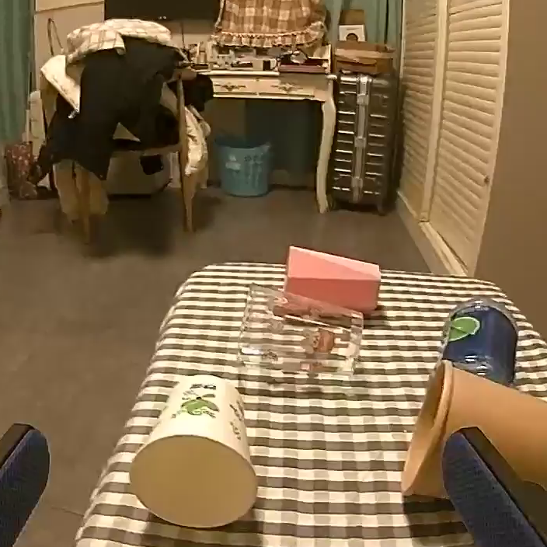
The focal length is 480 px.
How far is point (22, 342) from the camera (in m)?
1.340
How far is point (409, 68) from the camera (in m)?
2.210
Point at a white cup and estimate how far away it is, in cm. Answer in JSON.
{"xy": [191, 472], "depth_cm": 24.7}
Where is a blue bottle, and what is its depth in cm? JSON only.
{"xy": [480, 335], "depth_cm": 33.7}
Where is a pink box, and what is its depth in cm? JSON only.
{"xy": [329, 278], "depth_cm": 46.9}
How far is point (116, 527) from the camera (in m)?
0.258
